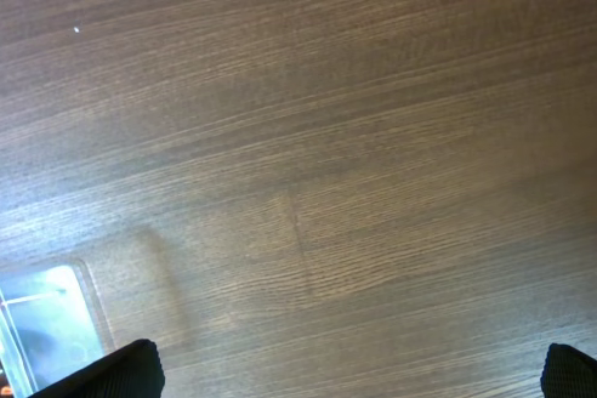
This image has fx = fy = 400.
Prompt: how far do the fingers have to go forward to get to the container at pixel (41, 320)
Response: About 0.198 m.

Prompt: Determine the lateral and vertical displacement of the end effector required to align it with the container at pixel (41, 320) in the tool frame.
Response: Left: 0.273 m, down: 0.153 m.

